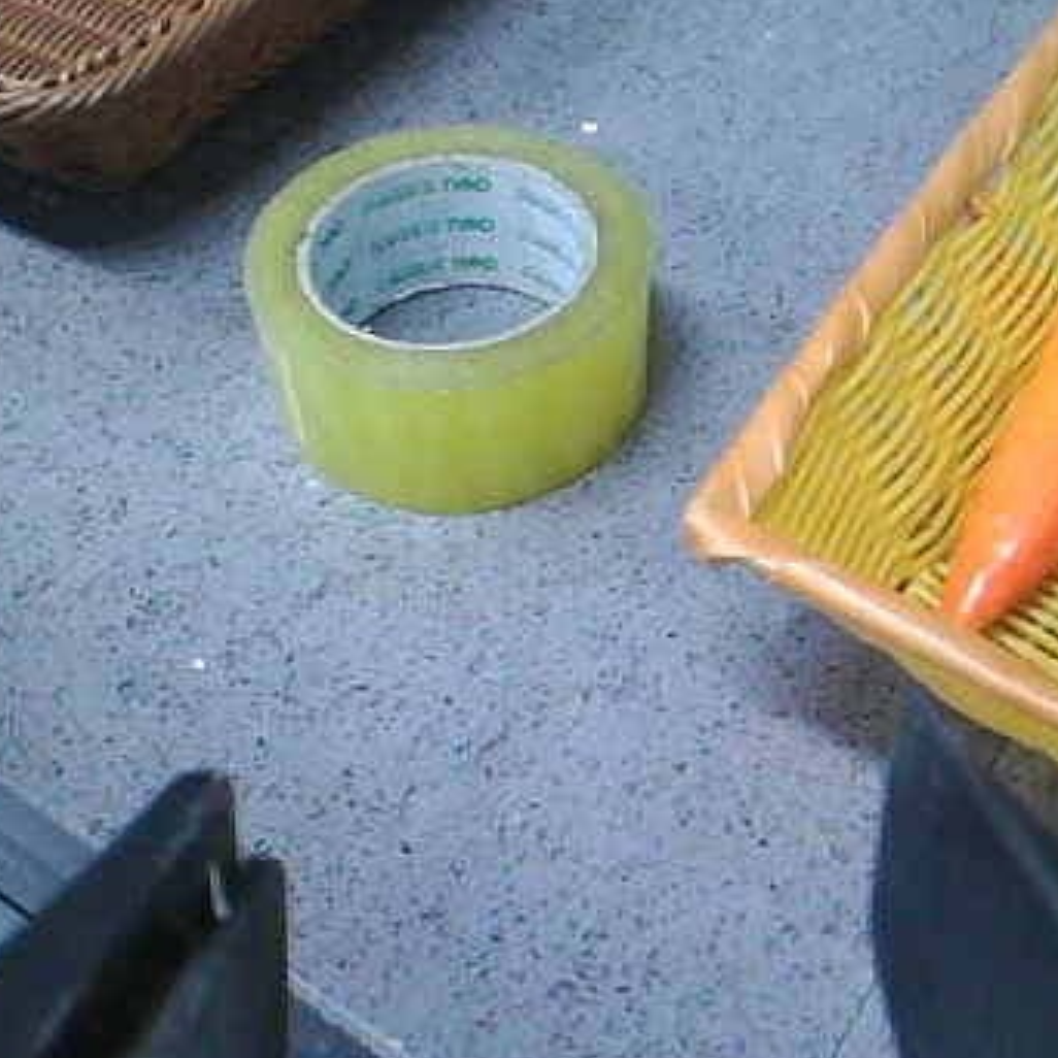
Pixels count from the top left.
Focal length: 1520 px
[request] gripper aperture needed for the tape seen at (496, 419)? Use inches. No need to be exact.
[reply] Approx. 4in.
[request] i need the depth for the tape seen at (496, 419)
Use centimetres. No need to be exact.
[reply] Approx. 39cm.
